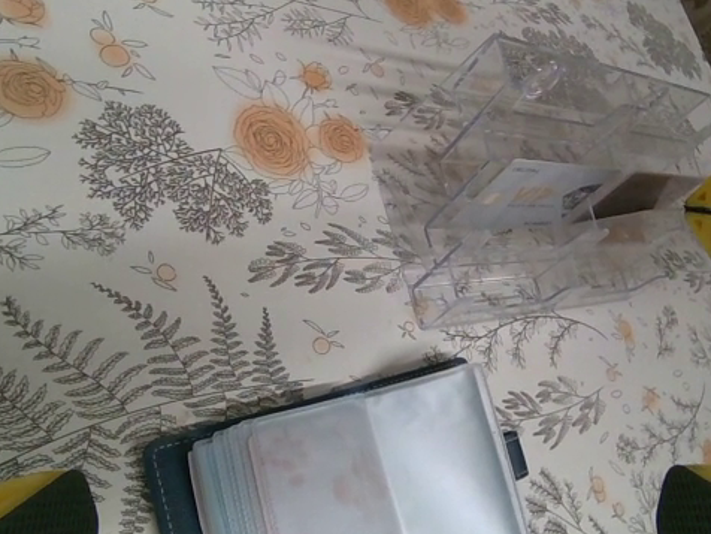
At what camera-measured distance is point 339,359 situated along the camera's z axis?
0.26 metres

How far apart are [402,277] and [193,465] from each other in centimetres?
14.3

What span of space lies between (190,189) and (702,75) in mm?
639

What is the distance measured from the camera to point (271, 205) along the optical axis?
27.3cm

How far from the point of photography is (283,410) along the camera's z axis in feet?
0.76

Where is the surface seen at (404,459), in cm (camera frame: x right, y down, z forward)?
(2.0, 8.1, 24.2)

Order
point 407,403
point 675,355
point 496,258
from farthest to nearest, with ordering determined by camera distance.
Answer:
point 675,355
point 496,258
point 407,403

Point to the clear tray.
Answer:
[553,169]

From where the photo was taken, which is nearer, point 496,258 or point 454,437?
point 454,437

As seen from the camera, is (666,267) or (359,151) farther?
(666,267)

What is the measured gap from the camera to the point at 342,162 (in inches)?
12.09

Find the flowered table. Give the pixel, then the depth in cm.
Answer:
(60, 222), 21.9 cm

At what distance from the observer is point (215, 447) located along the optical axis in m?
0.20

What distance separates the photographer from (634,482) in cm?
33.8

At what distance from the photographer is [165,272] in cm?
23.3

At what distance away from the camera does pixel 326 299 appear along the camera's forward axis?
0.884 ft

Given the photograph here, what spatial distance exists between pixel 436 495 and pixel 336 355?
7.4cm

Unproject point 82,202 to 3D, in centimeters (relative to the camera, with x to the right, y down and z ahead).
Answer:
(-10.5, -2.5, 22.6)

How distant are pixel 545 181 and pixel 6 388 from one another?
0.24 m
